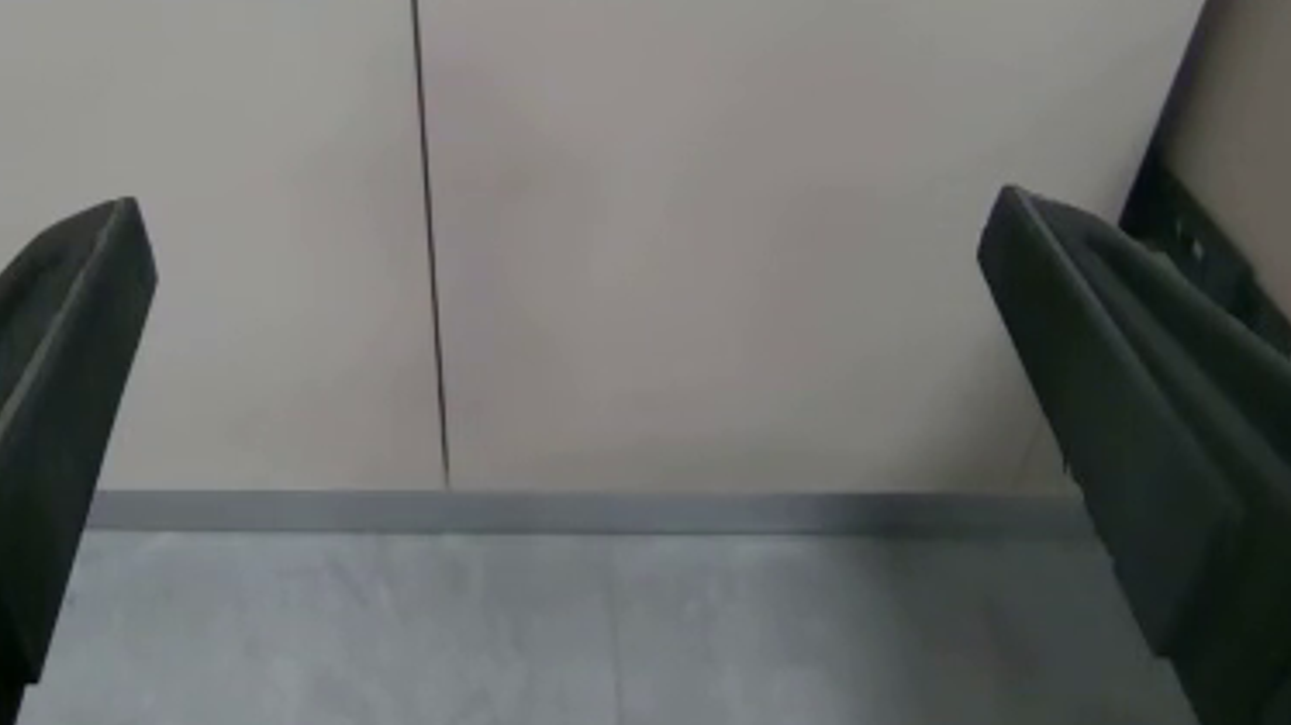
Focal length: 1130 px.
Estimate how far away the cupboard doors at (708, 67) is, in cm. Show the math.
Physical span ≈ 37.1 cm
Edges: (422, 67), (1175, 67)
Span in the image = 1175 − 422 = 753 px
Distance from the camera = focal length × physical span ÷ span in the image = 1130 × 37.1 ÷ 753 = 55.7 cm
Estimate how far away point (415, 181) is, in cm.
60.9
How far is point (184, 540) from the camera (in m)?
0.874
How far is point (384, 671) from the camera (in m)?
0.790
